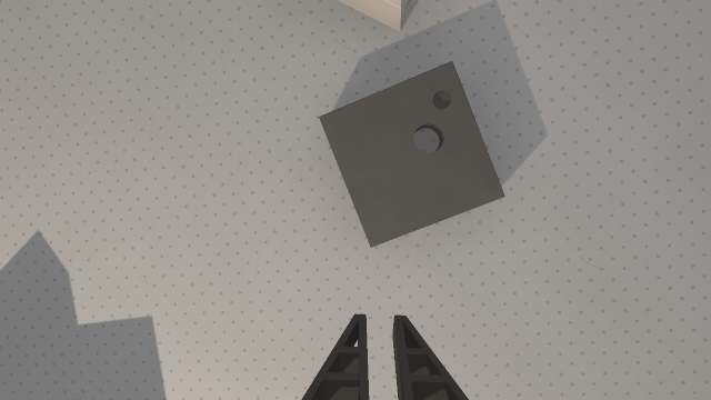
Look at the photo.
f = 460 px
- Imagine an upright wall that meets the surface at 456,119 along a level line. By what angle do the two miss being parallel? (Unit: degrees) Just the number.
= 90
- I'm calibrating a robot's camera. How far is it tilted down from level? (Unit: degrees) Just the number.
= 84
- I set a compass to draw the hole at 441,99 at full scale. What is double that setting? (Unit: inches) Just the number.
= 0.4
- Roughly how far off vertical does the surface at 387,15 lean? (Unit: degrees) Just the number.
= 0
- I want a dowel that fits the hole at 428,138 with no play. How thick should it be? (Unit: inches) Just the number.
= 0.7
